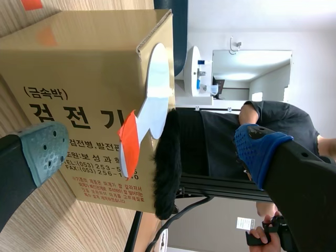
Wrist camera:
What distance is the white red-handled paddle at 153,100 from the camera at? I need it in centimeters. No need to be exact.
Close to 14 centimeters.
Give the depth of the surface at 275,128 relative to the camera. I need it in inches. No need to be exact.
That's 40 inches.
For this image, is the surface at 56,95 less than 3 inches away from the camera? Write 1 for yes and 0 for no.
0
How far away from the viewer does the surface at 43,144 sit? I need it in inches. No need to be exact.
I'd estimate 4 inches.
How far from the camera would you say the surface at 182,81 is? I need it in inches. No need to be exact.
About 105 inches from the camera.
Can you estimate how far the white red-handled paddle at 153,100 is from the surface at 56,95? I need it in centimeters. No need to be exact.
They're about 6 centimeters apart.
